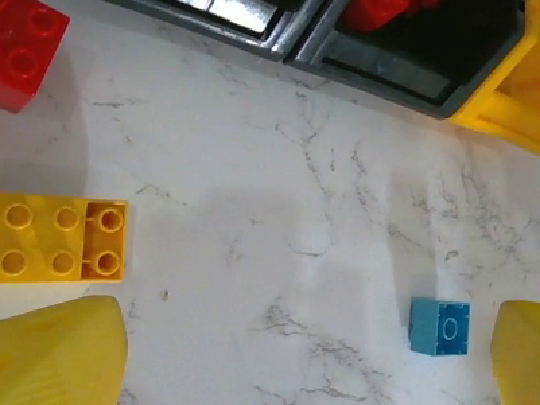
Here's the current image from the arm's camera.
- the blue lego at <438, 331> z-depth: 31 centimeters.
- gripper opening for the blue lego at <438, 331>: 4 centimeters.
